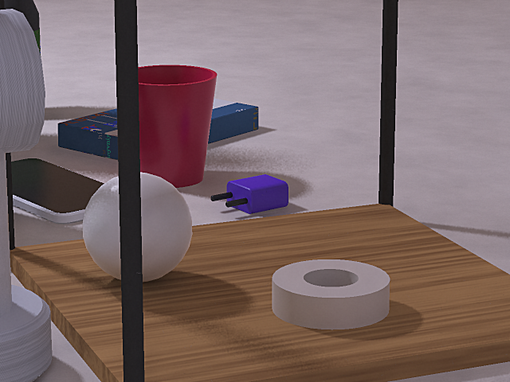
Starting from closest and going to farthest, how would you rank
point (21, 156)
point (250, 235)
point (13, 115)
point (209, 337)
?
point (13, 115), point (209, 337), point (250, 235), point (21, 156)

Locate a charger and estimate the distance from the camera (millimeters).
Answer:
(255,194), 1154 millimeters

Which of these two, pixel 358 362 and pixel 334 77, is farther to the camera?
pixel 334 77

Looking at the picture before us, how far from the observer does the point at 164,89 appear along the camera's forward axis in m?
1.193

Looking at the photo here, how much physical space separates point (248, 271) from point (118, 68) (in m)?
0.271

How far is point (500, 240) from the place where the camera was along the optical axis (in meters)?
1.099

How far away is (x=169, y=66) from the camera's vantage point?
1.262 meters

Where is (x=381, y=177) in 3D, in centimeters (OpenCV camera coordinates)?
(8.9, -1.0, 113.3)

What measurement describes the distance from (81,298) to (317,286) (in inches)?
5.63

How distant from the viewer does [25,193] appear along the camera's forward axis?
118.1 centimetres

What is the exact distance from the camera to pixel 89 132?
1.318 meters

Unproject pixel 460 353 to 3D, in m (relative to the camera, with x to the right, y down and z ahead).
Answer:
(0.112, 0.089, 0.874)

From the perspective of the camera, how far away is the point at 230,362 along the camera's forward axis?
853mm

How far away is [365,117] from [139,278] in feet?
2.274

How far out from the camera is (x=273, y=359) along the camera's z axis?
0.857m

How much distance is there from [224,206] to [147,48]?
24.23 inches

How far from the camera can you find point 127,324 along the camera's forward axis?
2.589 feet
